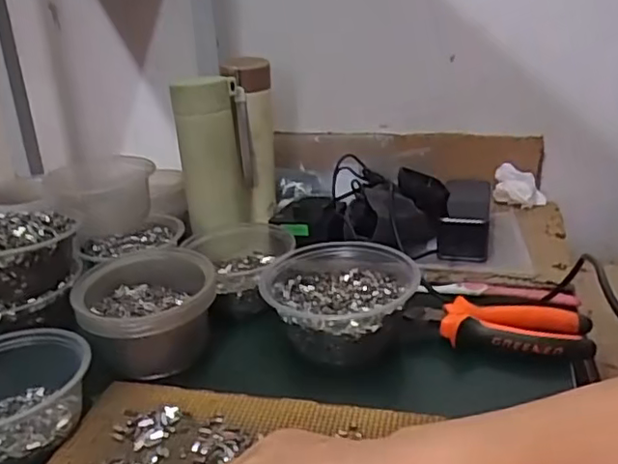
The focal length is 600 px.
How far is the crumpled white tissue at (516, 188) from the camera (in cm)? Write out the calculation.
Opposite edges: (493, 197), (546, 197)
Physical size across the line of sight ≈ 6.9 cm
Size in the image = 546 - 493 = 53 px
Distance from the camera = focal length · physical size / size in the image = 600 · 6.9 / 53 = 78.1 cm
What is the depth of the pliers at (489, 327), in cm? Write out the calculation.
Opposite edges: (404, 313), (590, 331)
Physical size across the line of sight ≈ 16.1 cm
Size in the image = √((590 - 404)² + (331 - 313)²) = 187 px
Distance from the camera = focal length · physical size / size in the image = 600 · 16.1 / 187 = 51.7 cm
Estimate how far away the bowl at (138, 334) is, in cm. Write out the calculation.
Opposite edges: (69, 298), (215, 298)
Physical size across the line of sight ≈ 12.6 cm
Size in the image = 215 - 69 = 146 px
Distance from the camera = focal length · physical size / size in the image = 600 · 12.6 / 146 = 51.8 cm
